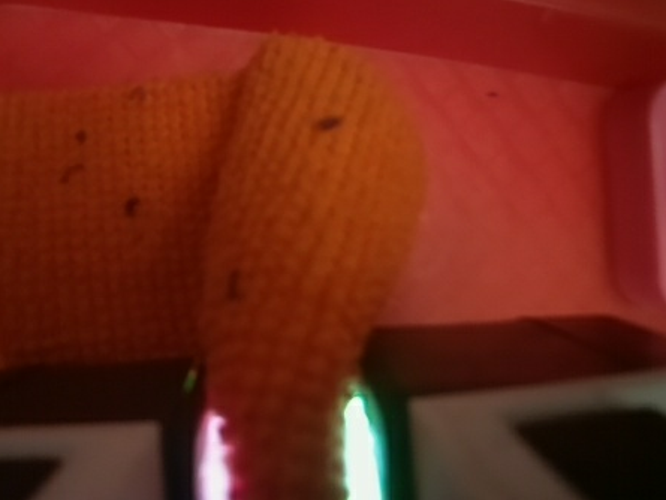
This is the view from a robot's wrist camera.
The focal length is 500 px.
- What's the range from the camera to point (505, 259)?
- 10.8 centimeters
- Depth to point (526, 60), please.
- 10.3 centimeters
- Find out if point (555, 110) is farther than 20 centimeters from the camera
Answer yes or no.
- no
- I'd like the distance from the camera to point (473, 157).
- 10.4 centimeters
